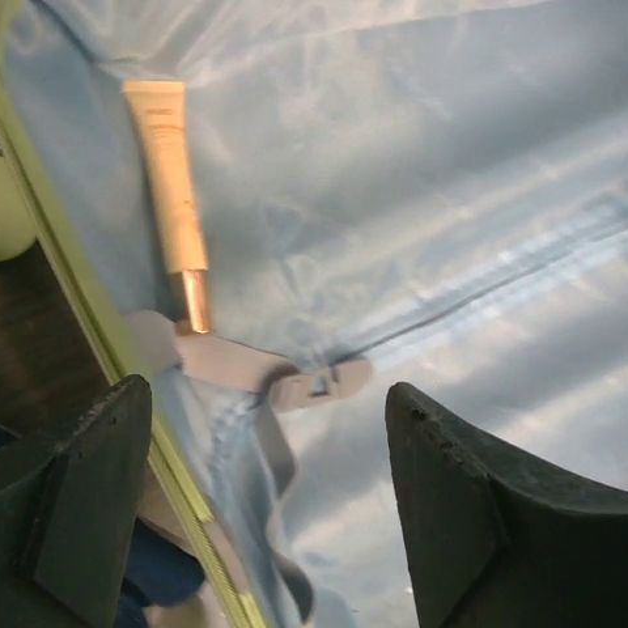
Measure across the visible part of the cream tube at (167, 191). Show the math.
True span ≈ 12.2 cm
Edge pixels: (152, 82), (187, 333)
Span in the image = √((187 − 152)² + (333 − 82)²) = 253 px
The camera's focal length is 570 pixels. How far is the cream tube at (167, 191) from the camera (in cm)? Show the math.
Depth = focal length × true span ÷ span in the image = 570 × 12.2 ÷ 253 = 27.5 cm
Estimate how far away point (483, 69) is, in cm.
30.2
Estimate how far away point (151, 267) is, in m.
0.249
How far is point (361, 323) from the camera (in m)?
0.307
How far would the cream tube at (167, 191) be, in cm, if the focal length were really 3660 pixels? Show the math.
Depth = focal length × true span ÷ span in the image = 3660 × 12.2 ÷ 253 = 176.5 cm
